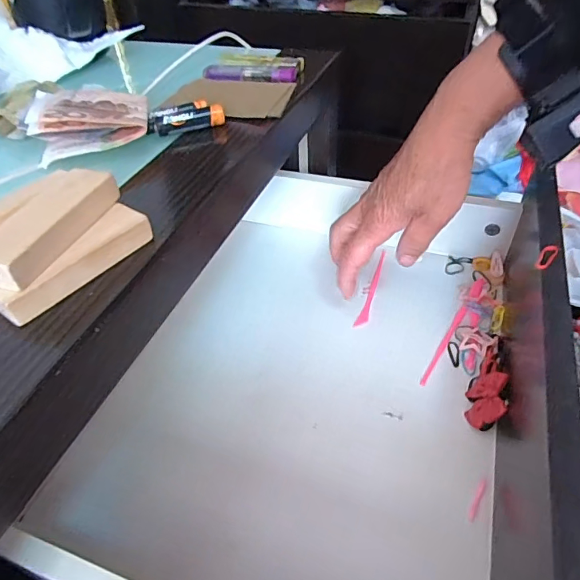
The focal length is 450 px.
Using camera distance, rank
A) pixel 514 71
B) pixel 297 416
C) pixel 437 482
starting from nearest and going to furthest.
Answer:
1. pixel 514 71
2. pixel 437 482
3. pixel 297 416

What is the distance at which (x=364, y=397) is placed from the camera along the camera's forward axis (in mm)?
347

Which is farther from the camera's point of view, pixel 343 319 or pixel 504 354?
pixel 343 319

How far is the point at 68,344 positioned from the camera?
0.625 feet

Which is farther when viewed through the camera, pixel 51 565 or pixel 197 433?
pixel 197 433

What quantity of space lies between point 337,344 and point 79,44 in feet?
1.228

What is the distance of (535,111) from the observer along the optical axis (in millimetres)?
291

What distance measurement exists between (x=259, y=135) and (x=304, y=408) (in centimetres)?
20.9

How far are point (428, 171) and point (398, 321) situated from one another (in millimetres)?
142

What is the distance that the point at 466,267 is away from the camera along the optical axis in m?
0.445

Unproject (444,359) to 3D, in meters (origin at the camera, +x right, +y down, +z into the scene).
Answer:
(0.126, 0.057, 0.367)

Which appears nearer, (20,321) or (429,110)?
(20,321)

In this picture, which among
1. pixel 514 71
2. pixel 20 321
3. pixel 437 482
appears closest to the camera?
pixel 20 321

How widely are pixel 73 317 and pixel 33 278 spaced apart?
2.3 centimetres

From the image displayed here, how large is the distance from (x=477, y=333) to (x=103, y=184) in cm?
30.6

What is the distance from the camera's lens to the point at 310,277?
45.0cm

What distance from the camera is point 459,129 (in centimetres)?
29.4

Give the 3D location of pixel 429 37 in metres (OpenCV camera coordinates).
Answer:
(0.207, -0.374, 0.666)

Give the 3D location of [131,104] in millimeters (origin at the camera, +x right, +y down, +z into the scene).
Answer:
(-114, -134, 325)

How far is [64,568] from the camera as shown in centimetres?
21.3

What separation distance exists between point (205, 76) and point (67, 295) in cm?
27.7

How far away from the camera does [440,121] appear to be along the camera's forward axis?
301 millimetres

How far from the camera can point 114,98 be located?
1.075 feet
